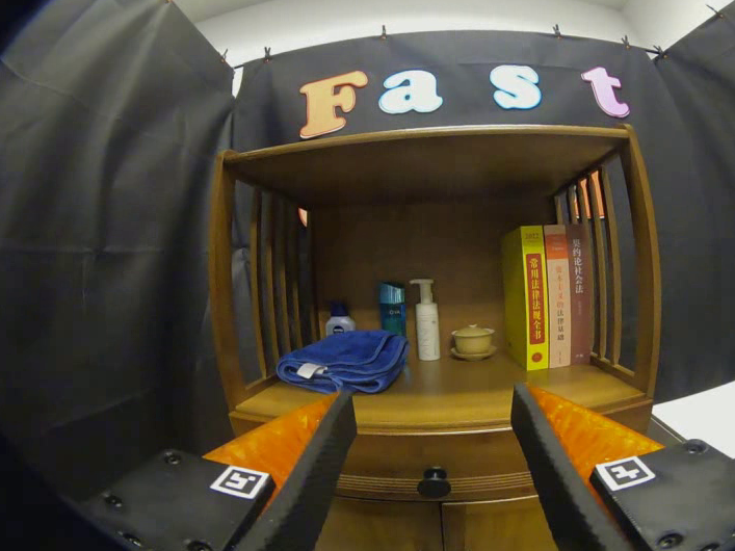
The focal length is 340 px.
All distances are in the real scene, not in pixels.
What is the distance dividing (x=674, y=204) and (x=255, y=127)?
1662 millimetres

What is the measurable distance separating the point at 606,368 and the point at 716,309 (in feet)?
3.227

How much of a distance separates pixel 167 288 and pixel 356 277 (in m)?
0.608

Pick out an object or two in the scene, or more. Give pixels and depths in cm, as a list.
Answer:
- countertop [463,392]: 47.9 cm
- folded blue towel [342,361]: 53.4 cm
- white pump bottle [426,320]: 69.1 cm
- dark round knob [432,480]: 34.7 cm
- small lidded cup [473,340]: 63.5 cm

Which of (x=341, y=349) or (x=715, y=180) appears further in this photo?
(x=715, y=180)

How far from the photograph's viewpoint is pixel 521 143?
1.341ft

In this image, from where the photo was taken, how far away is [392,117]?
3.589 feet

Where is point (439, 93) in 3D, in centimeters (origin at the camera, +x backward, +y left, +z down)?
(-106.1, -23.3, -76.6)

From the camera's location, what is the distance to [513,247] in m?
0.602

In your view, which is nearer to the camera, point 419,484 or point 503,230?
point 419,484

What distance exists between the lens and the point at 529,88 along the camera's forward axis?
0.993m

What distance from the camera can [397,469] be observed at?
374 millimetres

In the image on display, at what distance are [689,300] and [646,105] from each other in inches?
37.14

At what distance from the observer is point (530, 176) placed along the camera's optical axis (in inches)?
21.47

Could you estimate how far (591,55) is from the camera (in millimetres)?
935

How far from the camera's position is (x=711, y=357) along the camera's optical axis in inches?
30.44

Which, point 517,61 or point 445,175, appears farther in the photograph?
point 517,61

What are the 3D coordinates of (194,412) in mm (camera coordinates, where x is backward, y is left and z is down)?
(-951, 600, 518)
